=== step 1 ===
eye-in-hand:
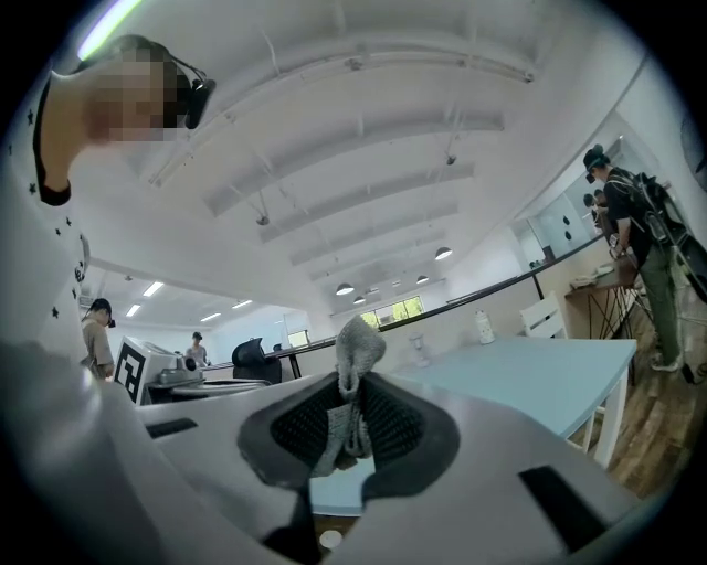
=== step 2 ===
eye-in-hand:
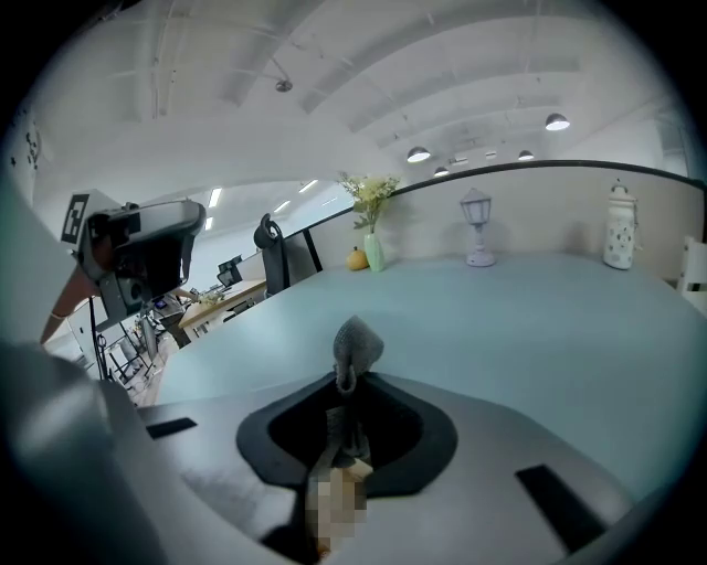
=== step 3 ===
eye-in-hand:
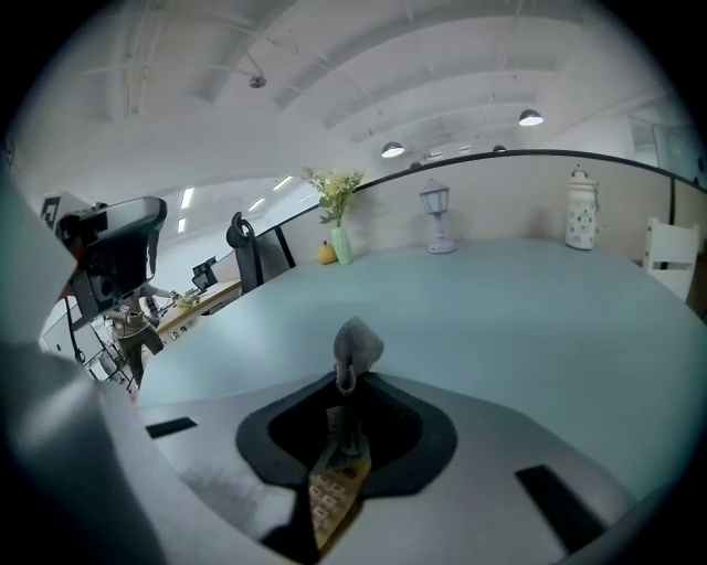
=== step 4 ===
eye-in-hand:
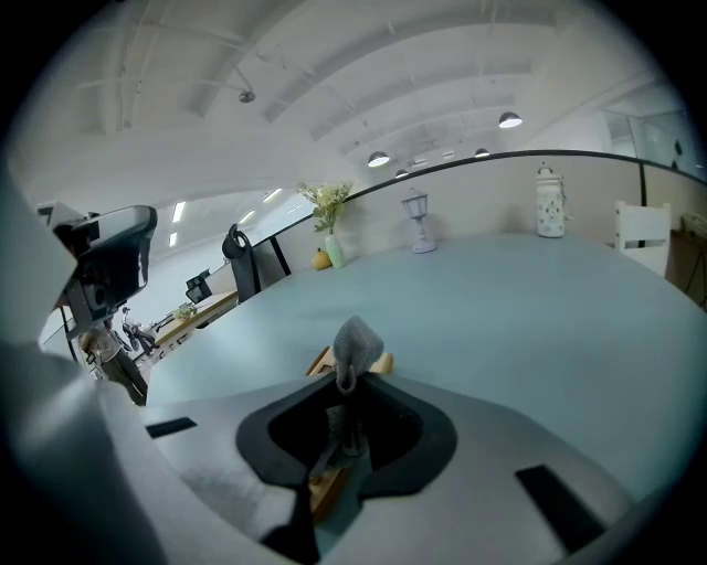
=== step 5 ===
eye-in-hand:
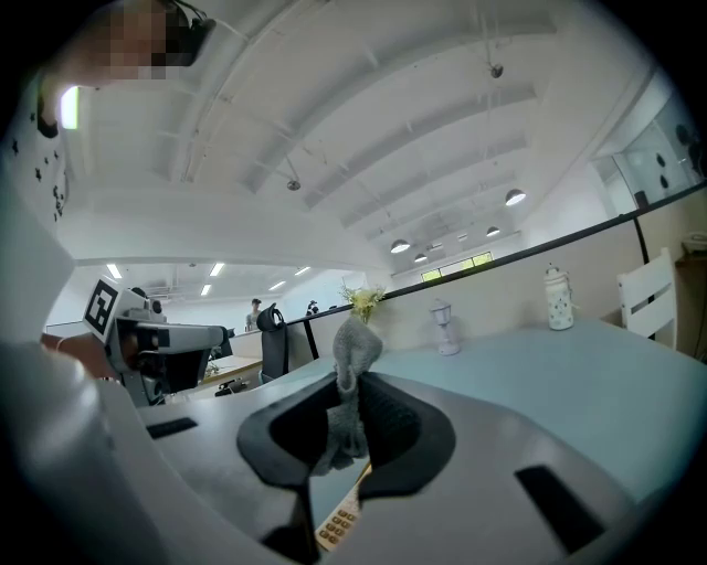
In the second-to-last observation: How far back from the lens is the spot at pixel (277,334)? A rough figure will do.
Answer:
0.3m
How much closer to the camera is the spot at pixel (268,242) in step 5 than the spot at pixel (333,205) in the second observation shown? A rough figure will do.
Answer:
2.1m
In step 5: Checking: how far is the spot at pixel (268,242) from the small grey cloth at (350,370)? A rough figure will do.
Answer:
3.4m
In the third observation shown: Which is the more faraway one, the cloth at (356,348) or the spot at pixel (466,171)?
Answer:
the spot at pixel (466,171)
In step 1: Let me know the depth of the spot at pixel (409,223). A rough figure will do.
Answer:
4.5m
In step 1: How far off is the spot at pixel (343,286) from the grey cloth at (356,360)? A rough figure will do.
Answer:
4.4m
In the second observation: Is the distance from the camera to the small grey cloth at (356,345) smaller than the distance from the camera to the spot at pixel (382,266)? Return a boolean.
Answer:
true
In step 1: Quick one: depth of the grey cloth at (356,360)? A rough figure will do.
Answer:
0.1m
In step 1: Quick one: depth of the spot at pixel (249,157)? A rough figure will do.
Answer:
1.8m
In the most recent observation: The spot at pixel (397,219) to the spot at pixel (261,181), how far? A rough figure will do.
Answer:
4.0m
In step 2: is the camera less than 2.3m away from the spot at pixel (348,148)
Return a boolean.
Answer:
false
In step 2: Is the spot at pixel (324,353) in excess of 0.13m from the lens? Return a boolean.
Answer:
true
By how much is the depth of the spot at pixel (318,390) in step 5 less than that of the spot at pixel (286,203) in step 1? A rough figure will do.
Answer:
2.8m
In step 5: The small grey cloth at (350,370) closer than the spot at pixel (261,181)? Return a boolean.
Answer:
true
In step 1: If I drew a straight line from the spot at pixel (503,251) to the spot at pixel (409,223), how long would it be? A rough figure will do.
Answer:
2.6m
